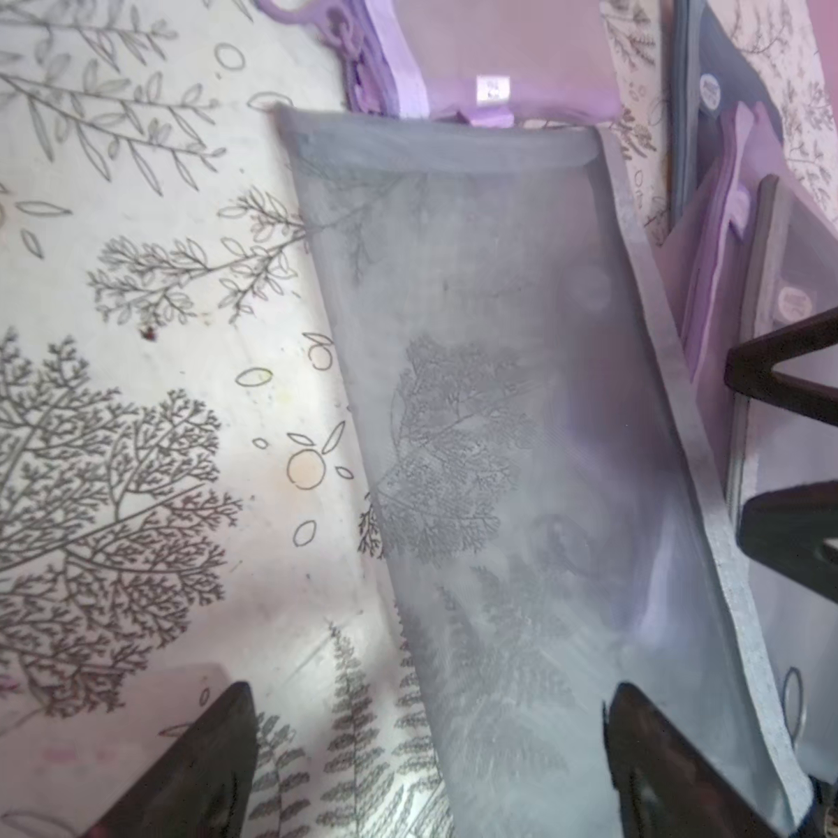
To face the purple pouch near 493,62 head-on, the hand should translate 1.7 centimeters to the right and 11.8 centimeters up.
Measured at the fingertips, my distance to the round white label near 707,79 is 27.4 centimeters.
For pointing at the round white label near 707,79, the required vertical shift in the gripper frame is up.
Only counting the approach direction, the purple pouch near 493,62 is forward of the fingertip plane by 11.3 centimeters.
